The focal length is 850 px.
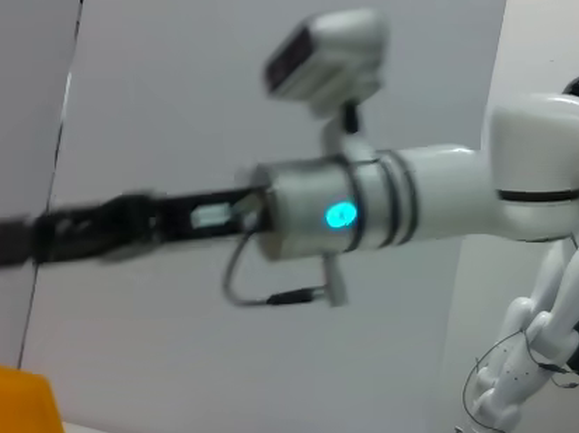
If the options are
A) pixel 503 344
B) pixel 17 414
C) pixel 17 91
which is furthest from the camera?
pixel 503 344

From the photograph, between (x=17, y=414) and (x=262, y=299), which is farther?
(x=262, y=299)

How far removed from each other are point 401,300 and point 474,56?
0.734ft

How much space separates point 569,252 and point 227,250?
4.414ft

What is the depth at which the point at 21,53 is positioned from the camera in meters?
0.745

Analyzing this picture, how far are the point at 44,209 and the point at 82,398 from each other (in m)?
0.189

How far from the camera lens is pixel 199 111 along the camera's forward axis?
80.3cm

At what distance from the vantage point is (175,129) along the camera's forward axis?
0.806 meters

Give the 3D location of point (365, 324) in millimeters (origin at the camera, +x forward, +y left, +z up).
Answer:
(771, -68, -97)

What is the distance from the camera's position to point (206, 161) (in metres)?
0.800

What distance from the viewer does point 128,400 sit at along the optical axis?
80.7 centimetres

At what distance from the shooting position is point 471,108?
2.492ft

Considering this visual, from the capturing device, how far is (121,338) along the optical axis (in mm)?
811

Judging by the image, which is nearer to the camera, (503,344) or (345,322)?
(345,322)

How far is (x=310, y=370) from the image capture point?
0.778m

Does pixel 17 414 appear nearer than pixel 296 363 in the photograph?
Yes

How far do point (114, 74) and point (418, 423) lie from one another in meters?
0.431

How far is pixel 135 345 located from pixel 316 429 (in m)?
0.187

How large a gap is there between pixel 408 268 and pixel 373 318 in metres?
0.055

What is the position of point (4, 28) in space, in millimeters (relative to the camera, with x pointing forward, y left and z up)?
(711, 239, 158)

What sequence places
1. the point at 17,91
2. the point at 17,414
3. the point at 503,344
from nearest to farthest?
the point at 17,414
the point at 17,91
the point at 503,344

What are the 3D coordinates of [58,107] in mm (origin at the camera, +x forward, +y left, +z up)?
(826, 225, 107)

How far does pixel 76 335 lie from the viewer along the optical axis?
819 millimetres
